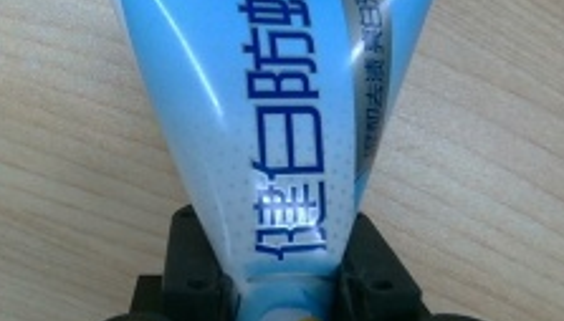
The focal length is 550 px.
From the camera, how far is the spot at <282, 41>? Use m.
Around 0.079 m.
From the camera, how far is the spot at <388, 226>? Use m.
Around 0.147 m.
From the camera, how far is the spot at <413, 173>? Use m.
Around 0.147 m.
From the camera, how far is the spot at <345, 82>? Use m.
Around 0.080 m.
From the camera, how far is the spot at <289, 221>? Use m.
Around 0.079 m.
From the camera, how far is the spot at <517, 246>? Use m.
Around 0.152 m.
